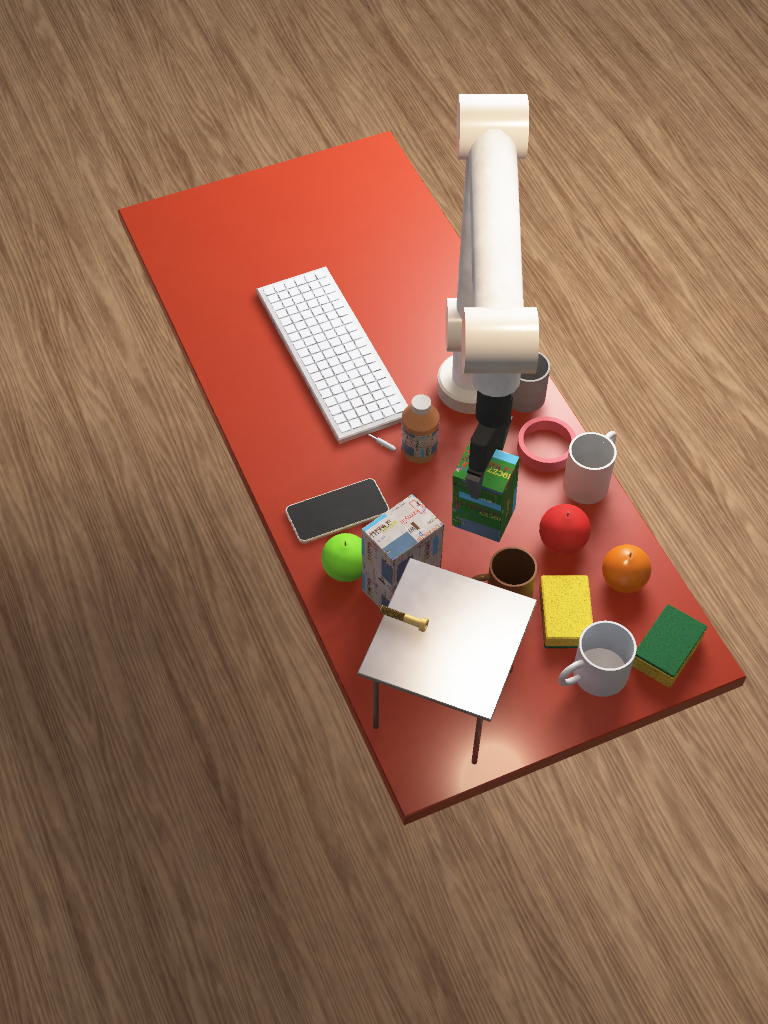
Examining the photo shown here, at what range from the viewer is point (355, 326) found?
240.6cm

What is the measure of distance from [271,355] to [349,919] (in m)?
1.056

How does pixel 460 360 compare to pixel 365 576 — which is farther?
pixel 460 360

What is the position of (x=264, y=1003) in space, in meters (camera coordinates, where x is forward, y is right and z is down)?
(2.569, -0.214, 0.879)

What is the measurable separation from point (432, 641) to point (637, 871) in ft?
3.481

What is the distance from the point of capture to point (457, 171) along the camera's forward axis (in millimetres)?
3803

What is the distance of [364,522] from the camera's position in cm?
219.6

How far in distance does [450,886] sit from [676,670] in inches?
34.61

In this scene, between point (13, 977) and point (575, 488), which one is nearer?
point (575, 488)

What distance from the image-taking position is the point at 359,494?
2.220 metres

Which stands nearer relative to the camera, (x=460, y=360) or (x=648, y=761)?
(x=460, y=360)

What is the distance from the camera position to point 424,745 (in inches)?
78.29

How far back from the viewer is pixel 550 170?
3807 millimetres

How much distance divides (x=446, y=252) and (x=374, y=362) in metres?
0.295

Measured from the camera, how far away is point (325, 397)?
2319 mm

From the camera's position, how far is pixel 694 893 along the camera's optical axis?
2688 millimetres

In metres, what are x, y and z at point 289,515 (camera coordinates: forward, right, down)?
(2.197, -0.145, 0.005)
